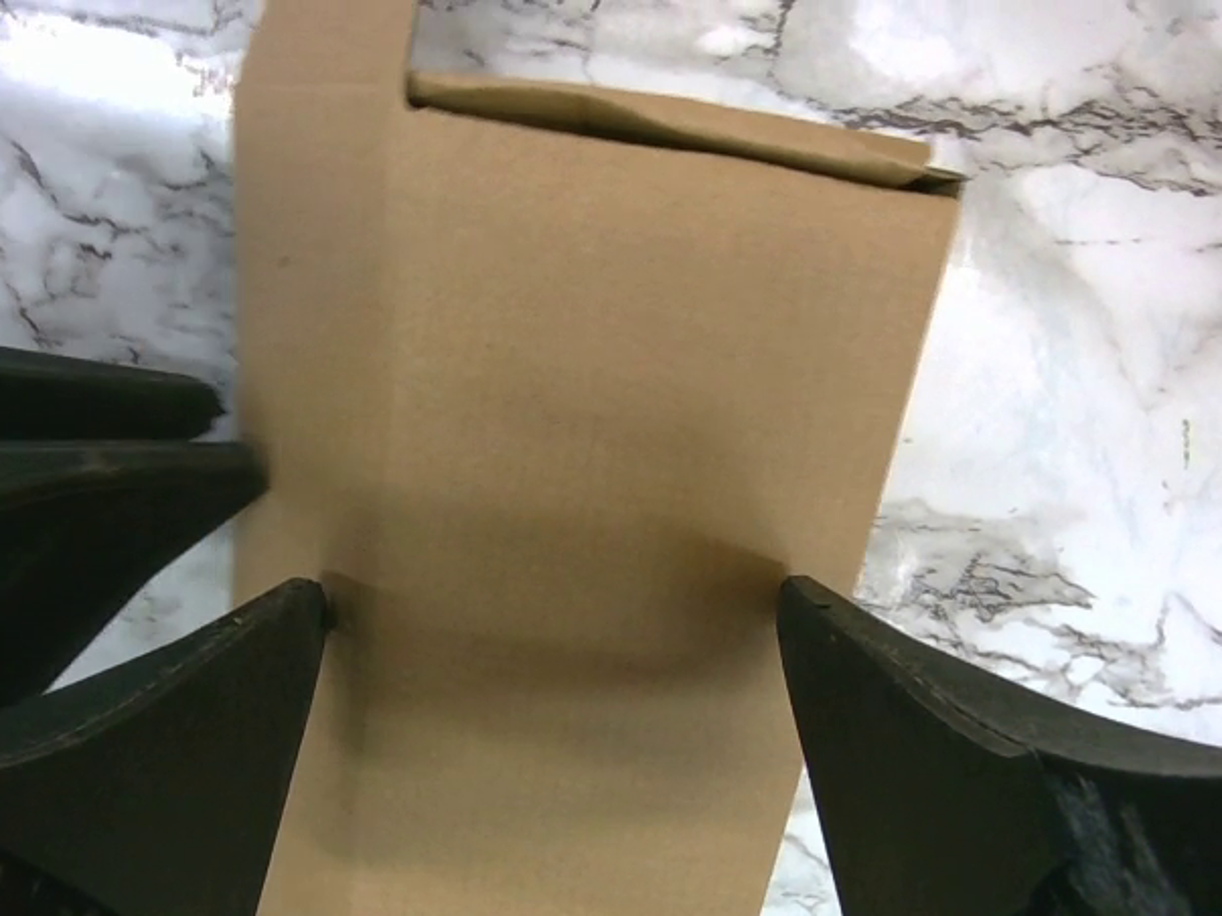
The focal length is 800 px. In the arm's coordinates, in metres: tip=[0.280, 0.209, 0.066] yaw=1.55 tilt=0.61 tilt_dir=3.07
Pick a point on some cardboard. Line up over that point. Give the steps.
Cardboard: at (580, 345)
Where the gripper would land: (546, 593)
Error right in the image ≈ 0.007 m
Error up in the image ≈ 0.046 m
Image right, in the arm's axes = (cos(yaw), sin(yaw)) = (cos(1.55), sin(1.55)) = (0.021, 1.000)
Image up, in the arm's axes = (-sin(yaw), cos(yaw)) = (-1.000, 0.021)
Move = error right * image right + error up * image up = 0.007 * (0.021, 1.000) + 0.046 * (-1.000, 0.021) = (-0.046, 0.008) m
Goal = tip + move = (0.280, 0.209) + (-0.046, 0.008) = (0.234, 0.217) m
Length of the move = sqrt((-0.046)^2 + 0.008^2) = 0.047 m
Lined up before moving (within 0.02 m)? 0.047 >= 0.02, so no
